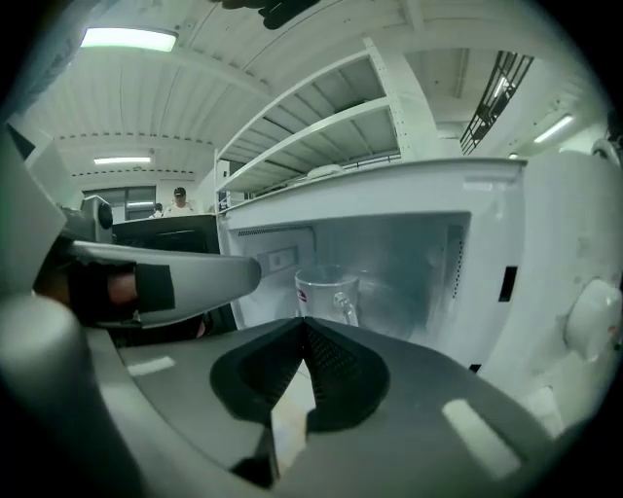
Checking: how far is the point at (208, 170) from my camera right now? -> approx. 133.5 inches
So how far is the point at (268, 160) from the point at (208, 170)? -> approx. 147.4 inches
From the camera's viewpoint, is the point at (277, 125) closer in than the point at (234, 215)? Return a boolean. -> false
